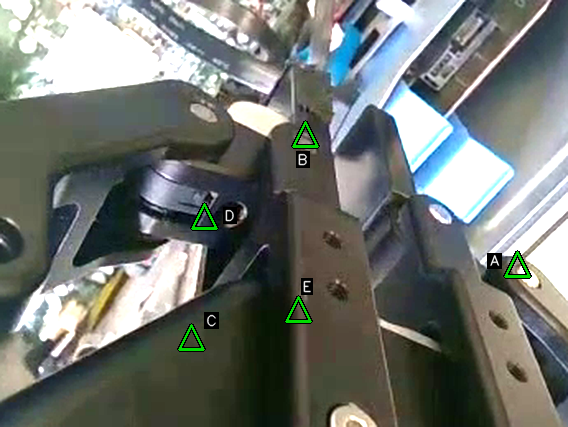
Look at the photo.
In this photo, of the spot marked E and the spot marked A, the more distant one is the spot marked A.
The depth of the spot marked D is 109 mm.
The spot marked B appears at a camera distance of 122 mm.
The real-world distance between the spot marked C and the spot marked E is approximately 13 mm.
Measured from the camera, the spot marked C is 78 mm away.
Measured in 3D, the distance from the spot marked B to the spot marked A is 46 mm.
